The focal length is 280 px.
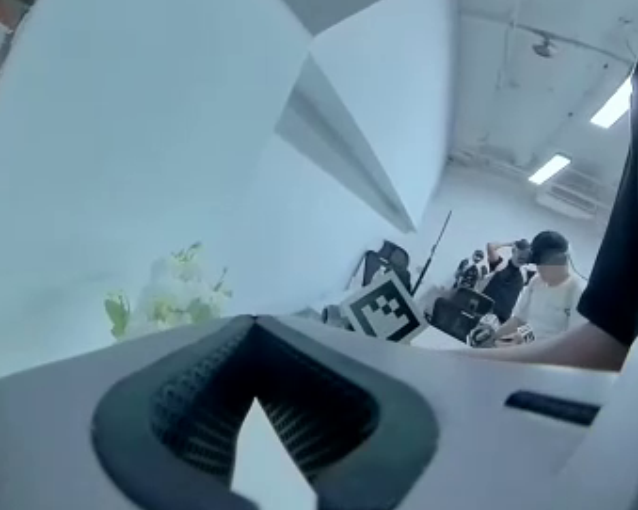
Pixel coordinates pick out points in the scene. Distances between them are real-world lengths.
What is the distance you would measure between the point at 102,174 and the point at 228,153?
0.206m

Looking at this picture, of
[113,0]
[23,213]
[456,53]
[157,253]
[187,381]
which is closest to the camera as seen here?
[187,381]

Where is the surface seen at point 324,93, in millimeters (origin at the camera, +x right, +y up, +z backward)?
(31, 435, -700)

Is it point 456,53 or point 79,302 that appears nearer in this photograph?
point 79,302

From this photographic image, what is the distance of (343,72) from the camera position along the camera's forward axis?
649 millimetres

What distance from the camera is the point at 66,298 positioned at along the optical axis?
29.5cm

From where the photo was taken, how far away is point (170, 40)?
0.782ft

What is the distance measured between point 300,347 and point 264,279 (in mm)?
1139

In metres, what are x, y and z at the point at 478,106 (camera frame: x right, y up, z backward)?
(2.120, 1.735, -3.198)

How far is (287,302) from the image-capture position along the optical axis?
157.0 cm

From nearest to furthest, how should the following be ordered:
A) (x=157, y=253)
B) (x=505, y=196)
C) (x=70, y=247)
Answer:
(x=70, y=247)
(x=157, y=253)
(x=505, y=196)

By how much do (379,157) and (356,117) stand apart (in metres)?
0.424

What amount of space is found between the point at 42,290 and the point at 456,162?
5.527 m

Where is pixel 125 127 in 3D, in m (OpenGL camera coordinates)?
(-0.221, 0.141, -0.253)

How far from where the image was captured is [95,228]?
286mm

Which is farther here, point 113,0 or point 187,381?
point 113,0

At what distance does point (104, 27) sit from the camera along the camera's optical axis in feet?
0.559

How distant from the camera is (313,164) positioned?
3.587 feet

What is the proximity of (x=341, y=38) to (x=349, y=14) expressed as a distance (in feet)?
0.632

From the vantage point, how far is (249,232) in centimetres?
93.5

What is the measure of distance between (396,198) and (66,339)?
2.205m

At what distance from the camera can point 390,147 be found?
134.0 cm

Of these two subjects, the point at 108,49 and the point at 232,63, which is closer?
the point at 108,49
